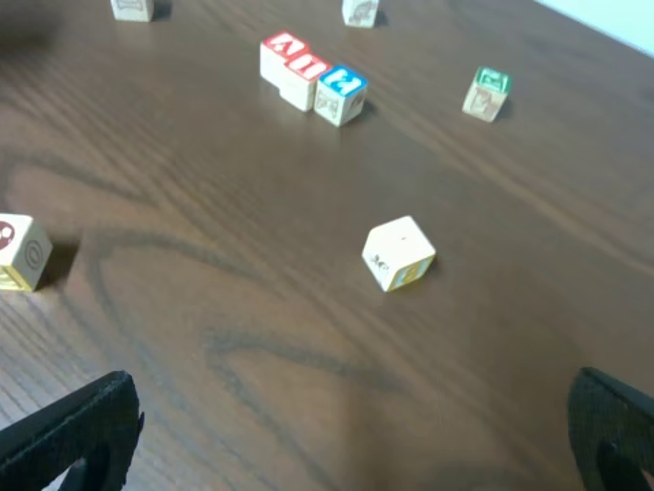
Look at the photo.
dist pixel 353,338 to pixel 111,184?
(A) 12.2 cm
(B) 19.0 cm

(B) 19.0 cm

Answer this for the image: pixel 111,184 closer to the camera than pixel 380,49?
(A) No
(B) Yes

(B) Yes

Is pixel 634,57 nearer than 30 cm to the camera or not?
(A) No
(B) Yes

(A) No

